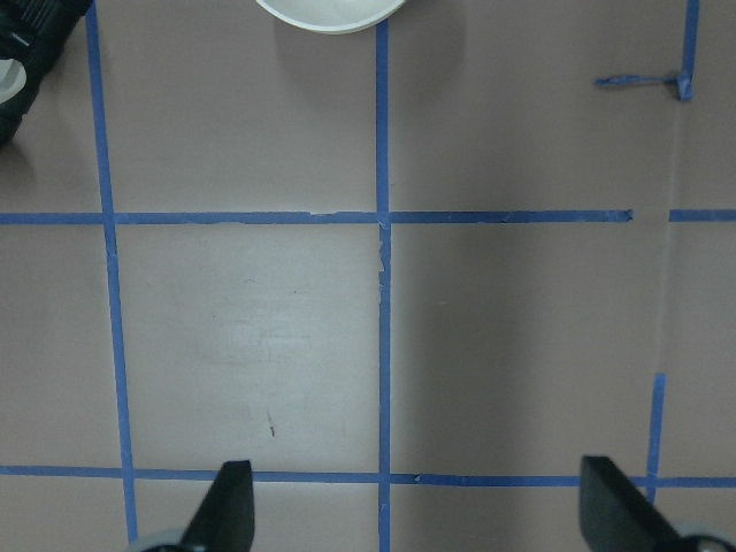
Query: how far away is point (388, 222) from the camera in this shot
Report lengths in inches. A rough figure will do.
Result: 18
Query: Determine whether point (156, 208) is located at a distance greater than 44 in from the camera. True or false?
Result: false
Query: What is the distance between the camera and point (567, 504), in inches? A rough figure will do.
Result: 19
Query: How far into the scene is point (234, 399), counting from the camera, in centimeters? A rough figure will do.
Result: 49
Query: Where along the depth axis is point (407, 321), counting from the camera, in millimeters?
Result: 468
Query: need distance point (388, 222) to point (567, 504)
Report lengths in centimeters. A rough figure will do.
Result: 31
